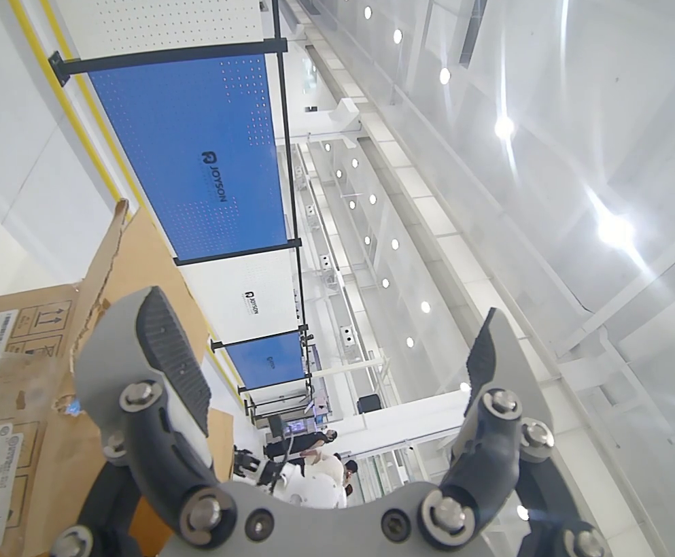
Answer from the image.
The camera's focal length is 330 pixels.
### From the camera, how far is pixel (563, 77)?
4155 mm

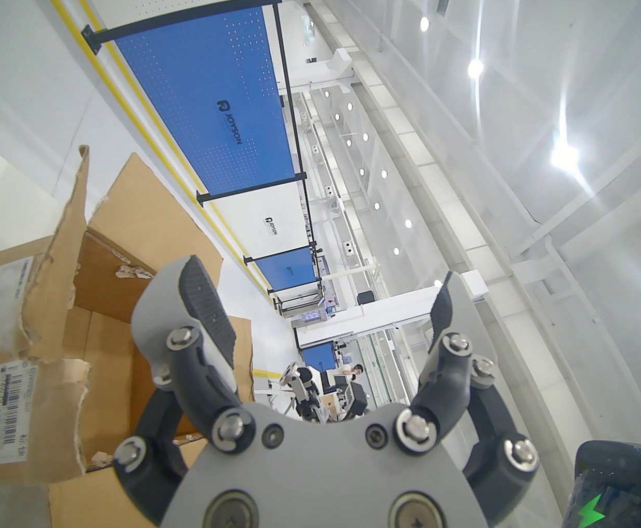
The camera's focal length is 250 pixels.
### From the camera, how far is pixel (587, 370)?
3752 mm

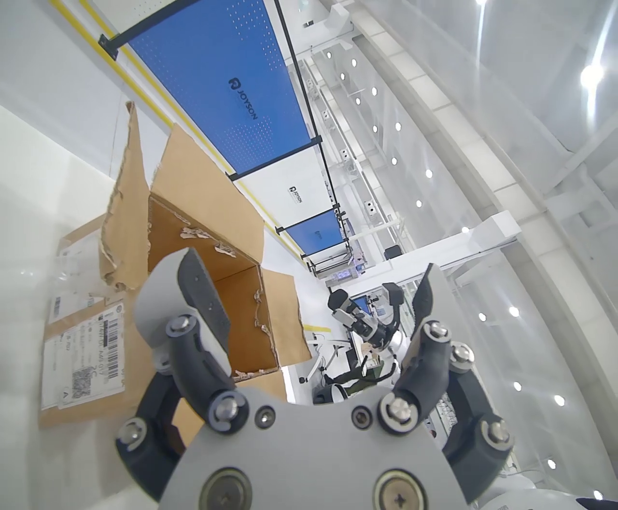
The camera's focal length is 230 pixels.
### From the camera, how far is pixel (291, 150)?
2471 mm

